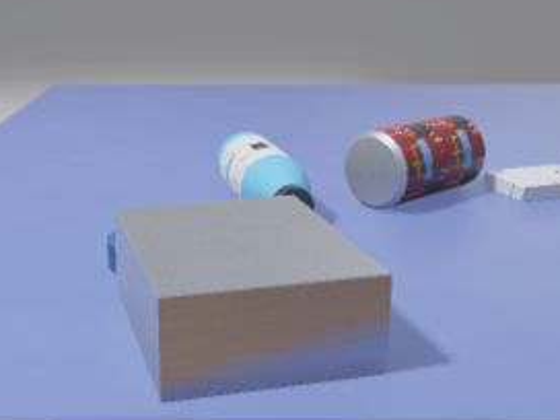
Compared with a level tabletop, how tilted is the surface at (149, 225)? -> approximately 0 degrees
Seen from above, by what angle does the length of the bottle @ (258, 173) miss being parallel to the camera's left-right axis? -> approximately 74 degrees
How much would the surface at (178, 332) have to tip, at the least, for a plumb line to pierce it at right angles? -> approximately 90 degrees
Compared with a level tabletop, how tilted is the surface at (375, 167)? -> approximately 90 degrees
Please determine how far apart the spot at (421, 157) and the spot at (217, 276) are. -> approximately 13.3in
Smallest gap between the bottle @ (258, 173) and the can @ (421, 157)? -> approximately 1.8in
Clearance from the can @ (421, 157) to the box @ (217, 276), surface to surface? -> approximately 6.3in
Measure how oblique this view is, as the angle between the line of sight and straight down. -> approximately 73 degrees
